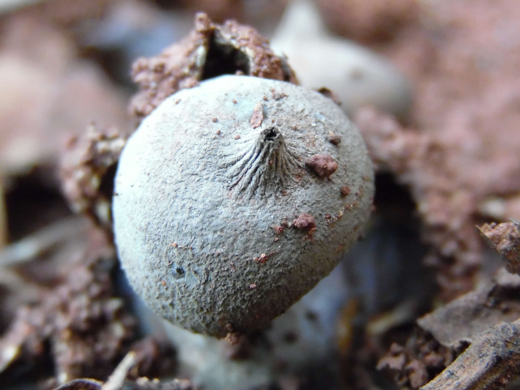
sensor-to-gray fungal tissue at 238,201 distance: 4.6 cm
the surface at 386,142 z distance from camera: 6.4 cm
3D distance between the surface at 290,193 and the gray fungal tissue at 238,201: 0.3 cm
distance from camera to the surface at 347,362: 5.9 cm
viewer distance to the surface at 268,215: 4.6 cm
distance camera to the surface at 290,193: 4.7 cm
